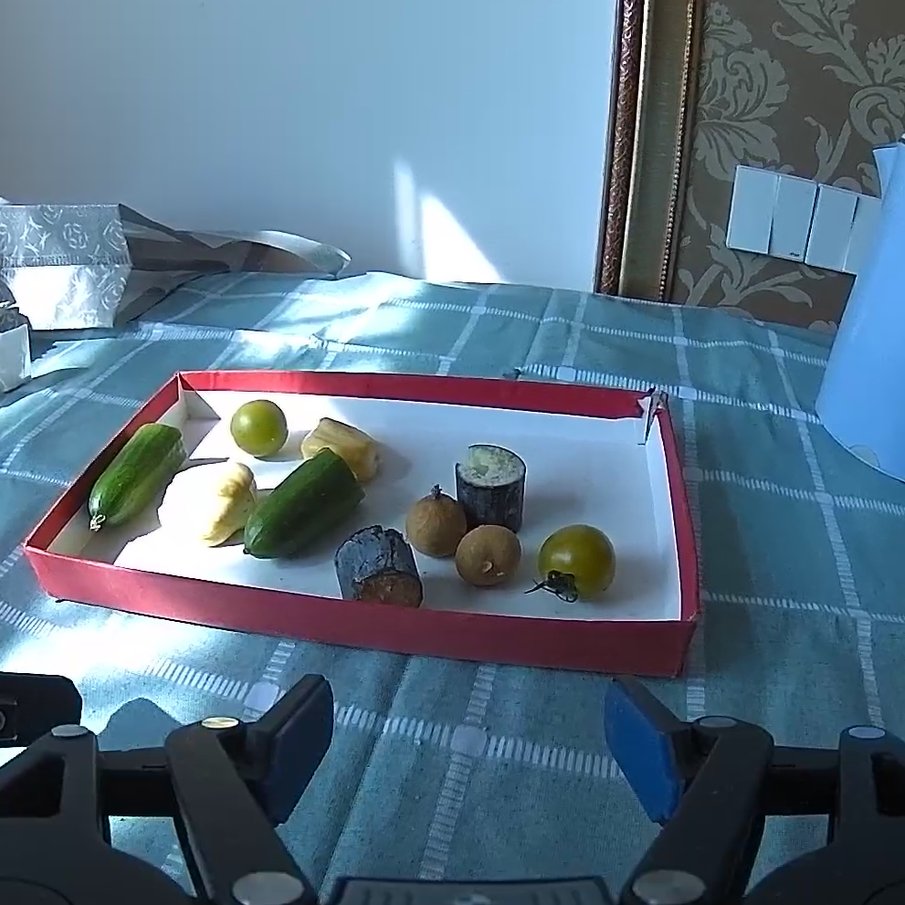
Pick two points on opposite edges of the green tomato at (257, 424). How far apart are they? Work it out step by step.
Real span: about 3.4 cm
Endpoints: (250, 401), (268, 456)
Apparent span = sqrt((268 - 250)^2 + (456 - 401)^2) = 58 px
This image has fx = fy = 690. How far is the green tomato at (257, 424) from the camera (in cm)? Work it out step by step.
Depth = focal length * real span / apparent span = 690 * 3.4 / 58 = 40.4 cm
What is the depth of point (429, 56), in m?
0.629
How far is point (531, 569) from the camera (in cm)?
32.8
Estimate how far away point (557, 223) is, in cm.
72.6
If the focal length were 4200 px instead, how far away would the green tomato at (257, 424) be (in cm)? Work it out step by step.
Depth = focal length * real span / apparent span = 4200 * 3.4 / 58 = 246.2 cm
